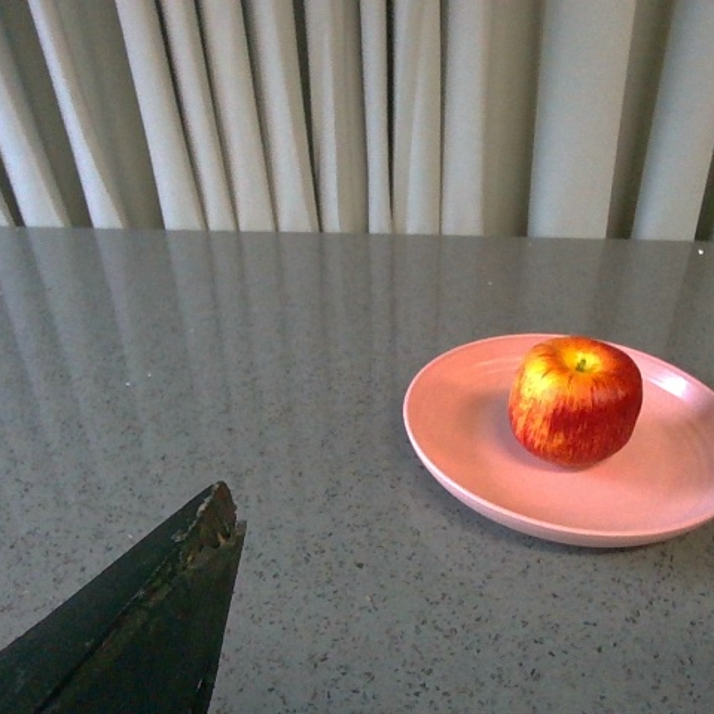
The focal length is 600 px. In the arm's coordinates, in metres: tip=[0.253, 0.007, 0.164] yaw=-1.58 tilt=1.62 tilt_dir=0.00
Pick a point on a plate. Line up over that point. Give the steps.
Plate: at (466, 448)
Going straight down, the gripper lands: below the image
Error right in the image ≈ 0.023 m
Error up in the image ≈ 0.212 m
Image right, in the arm's axes = (cos(yaw), sin(yaw)) = (cos(-1.58), sin(-1.58)) = (-0.009, -1.000)
Image up, in the arm's axes = (-sin(yaw), cos(yaw)) = (1.000, -0.009)
Move = error right × image right + error up × image up = 0.023 × (-0.009, -1.000) + 0.212 × (1.000, -0.009) = (0.212, -0.025) m
New position = tip + move = (0.253, 0.007) + (0.212, -0.025) = (0.465, -0.018) m
Distance to move = √(0.212² + (-0.025)²) = 0.213 m
Already lined up (within 0.02 m)? 0.213 ≥ 0.02, so no
